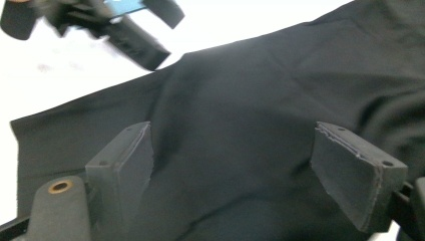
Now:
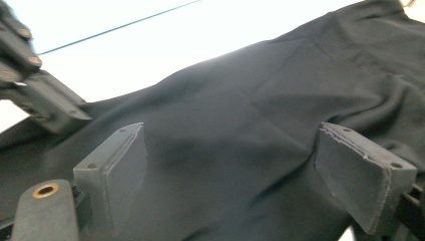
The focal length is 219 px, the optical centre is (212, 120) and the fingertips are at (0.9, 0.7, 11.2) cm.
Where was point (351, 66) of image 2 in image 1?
[398, 47]
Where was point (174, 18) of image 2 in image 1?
out of view
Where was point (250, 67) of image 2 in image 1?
[288, 46]
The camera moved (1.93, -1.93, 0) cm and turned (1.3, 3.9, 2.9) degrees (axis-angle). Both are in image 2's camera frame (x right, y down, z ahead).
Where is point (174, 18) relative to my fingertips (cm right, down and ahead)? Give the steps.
In image 1: out of view, so can't triangulate
Estimated depth ≈ 29.5 cm
Right of the camera = (x − centre x) × depth / focal length = (174 − 212) × 29.5 / 219 = -5.1 cm
Down from the camera = (y − centre y) × depth / focal length = (18 − 120) × 29.5 / 219 = -13.7 cm
Offset = (right, down, depth) − fingertips = (-5.1, -13.7, 29.5) − (0.9, 0.7, 11.2) = (-6.0, -14.4, 18.3) cm
Between the fingers? no
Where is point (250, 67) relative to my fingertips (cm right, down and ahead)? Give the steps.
In image 1: (288, 46)
Lens distortion: small
Without the rotation = (288, 46) rotated by (-1.3, -3.9, -2.9) degrees = (268, 50)
Shift in x = 268 − 250 = 18 px
Pixels from centre = 268 − 212 = 56 px
Depth = (focal length × move right − pixels from centre × move ahead) / shift = (219 × 1.93 − 56 × 0) / 18 = (422.67 − 0) / 18 = 422.67 / 18 = 23.5 cm
Right of the camera = (x − centre x) × depth / focal length = (250 − 212) × 23.5 / 219 = 4.1 cm
Down from the camera = (y − centre y) × depth / focal length = (67 − 120) × 23.5 / 219 = -5.7 cm
Offset = (right, down, depth) − fingertips = (4.1, -5.7, 23.5) − (0.9, 0.7, 11.2) = (3.2, -6.4, 12.3) cm
Between the fingers? no
